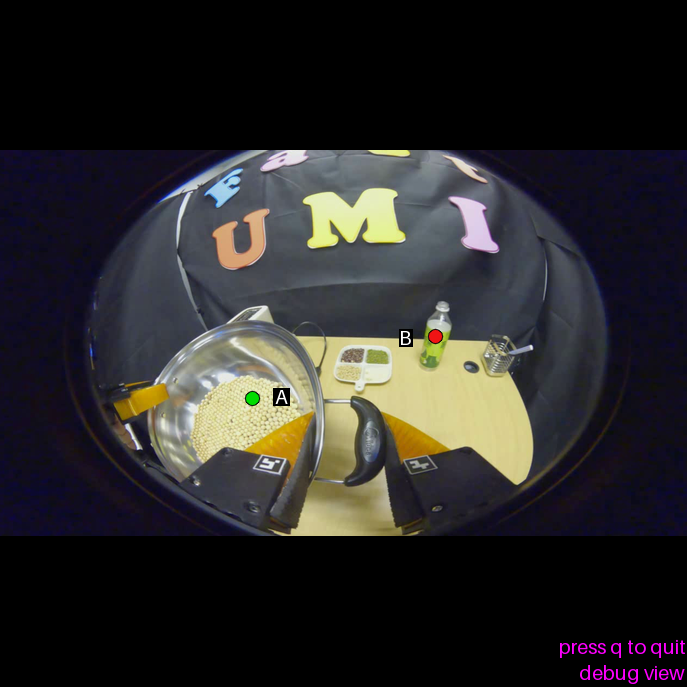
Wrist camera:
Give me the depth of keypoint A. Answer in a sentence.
The distance between the lens and keypoint A is 0.205m.
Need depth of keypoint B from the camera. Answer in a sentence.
Relative to the camera, keypoint B sits at a depth of 0.389m.
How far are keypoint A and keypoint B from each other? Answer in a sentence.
Taking depth into account, keypoint A and keypoint B are 0.409m apart.
